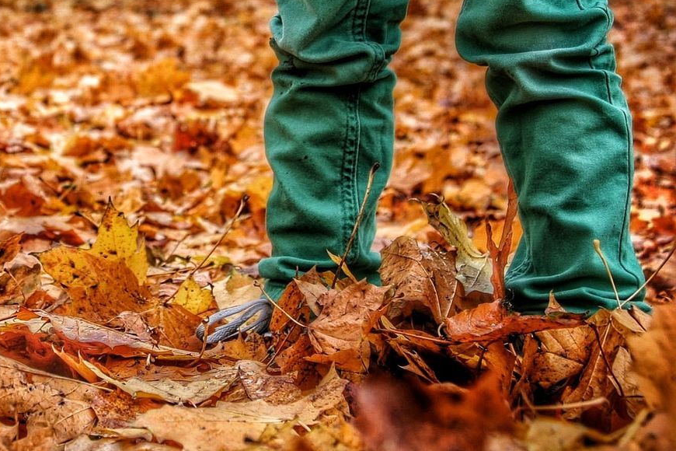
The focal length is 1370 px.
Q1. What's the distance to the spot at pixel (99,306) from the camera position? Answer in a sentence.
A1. The estimated depth of the spot at pixel (99,306) from the camera is 5.3 ft.

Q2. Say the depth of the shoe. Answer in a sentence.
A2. In camera coordinates, the shoe has a depth of 5.4 ft.

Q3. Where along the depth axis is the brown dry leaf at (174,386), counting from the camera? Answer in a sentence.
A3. The depth of the brown dry leaf at (174,386) is 4.7 ft.

